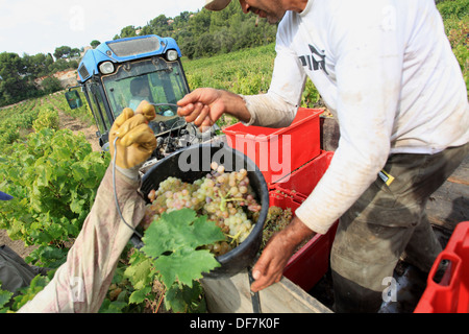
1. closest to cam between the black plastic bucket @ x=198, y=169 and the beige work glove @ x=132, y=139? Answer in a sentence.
Measured from the camera, the closer of the black plastic bucket @ x=198, y=169 and the beige work glove @ x=132, y=139 is the beige work glove.
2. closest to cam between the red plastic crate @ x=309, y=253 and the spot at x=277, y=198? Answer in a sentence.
Measured from the camera, the closer of the red plastic crate @ x=309, y=253 and the spot at x=277, y=198 is the red plastic crate @ x=309, y=253.
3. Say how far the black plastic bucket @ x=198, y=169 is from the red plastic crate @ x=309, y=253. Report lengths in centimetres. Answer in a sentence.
The black plastic bucket @ x=198, y=169 and the red plastic crate @ x=309, y=253 sit about 49.3 centimetres from each other.
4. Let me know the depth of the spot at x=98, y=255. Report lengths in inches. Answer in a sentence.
In this image, the depth of the spot at x=98, y=255 is roughly 23.9 inches.
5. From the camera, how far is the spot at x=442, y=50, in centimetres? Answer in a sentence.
Seen from the camera, the spot at x=442, y=50 lies at a depth of 66.5 centimetres.
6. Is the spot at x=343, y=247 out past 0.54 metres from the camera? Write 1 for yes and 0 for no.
1
